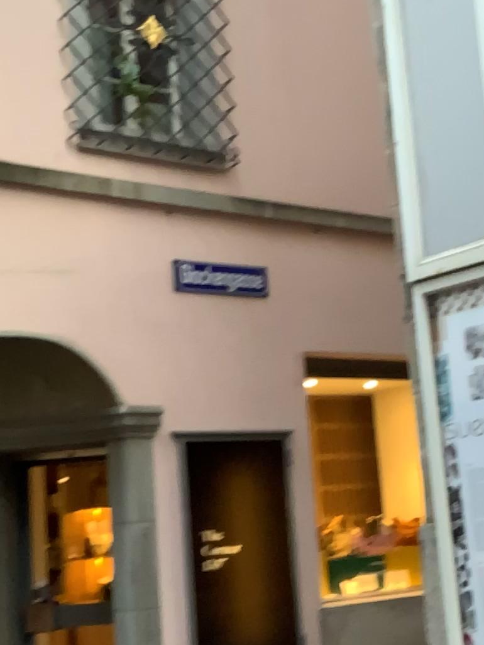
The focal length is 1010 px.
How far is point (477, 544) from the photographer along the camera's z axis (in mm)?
3609

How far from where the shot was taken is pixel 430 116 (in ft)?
12.7

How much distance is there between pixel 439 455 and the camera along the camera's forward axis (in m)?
3.75

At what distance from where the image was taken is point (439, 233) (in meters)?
3.82
